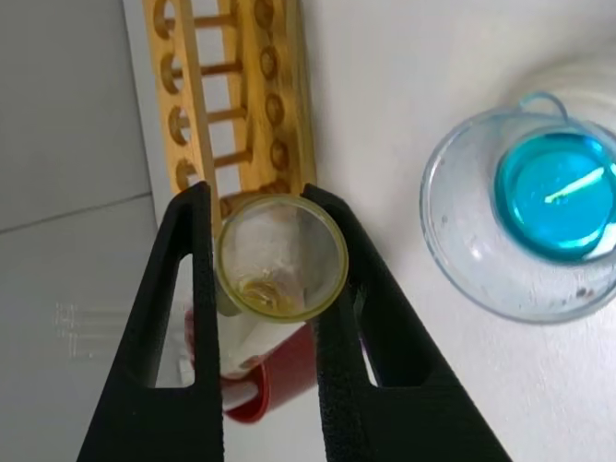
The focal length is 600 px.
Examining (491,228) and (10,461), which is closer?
(491,228)

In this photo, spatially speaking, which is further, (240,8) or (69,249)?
(69,249)

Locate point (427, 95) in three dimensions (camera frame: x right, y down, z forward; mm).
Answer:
(59, -69, 315)

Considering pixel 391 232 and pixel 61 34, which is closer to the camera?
pixel 391 232

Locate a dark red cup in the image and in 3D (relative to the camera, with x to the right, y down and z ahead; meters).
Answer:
[284,376], at (-0.014, 0.082, 0.337)

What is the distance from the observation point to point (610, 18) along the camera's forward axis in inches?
9.86

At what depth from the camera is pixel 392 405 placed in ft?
0.266

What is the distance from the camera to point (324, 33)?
0.350m

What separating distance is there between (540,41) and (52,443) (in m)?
0.495

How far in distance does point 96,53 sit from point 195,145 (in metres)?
0.232

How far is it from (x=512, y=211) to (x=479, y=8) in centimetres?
9.4

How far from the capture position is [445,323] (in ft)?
1.131

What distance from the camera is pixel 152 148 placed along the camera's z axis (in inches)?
20.63

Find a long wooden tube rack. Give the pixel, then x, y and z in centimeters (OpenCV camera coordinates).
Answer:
(224, 37), at (-5.6, -12.8, 38.9)

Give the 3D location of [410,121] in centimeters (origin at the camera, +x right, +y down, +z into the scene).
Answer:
(5.2, -5.8, 32.6)

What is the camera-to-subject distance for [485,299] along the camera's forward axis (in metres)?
0.277

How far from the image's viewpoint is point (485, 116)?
0.258 meters

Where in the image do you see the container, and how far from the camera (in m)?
(538, 216), 0.289 m

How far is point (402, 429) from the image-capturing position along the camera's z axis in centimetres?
7.8

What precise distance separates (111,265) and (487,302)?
361 millimetres
